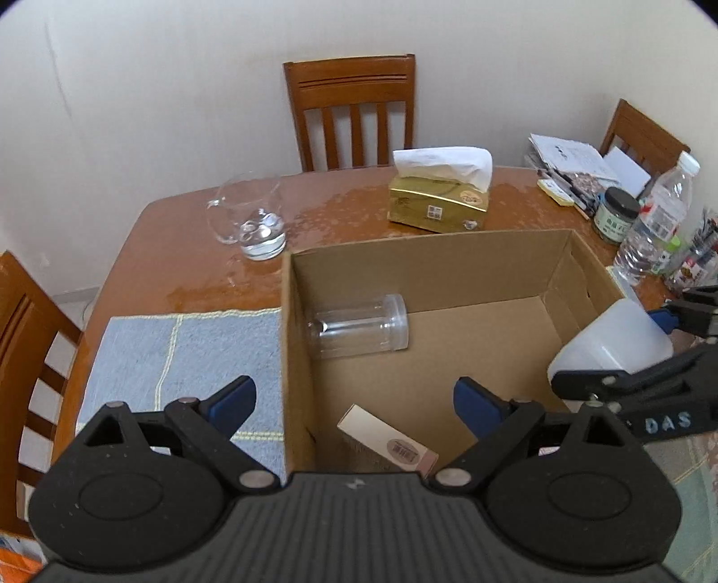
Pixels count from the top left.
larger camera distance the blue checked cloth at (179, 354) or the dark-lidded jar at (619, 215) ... dark-lidded jar
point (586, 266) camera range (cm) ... 27.2
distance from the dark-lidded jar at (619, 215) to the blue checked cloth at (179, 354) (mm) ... 644
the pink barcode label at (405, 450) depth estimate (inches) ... 8.8
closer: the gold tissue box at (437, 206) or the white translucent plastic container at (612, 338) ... white translucent plastic container
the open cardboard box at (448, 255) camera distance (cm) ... 29.4
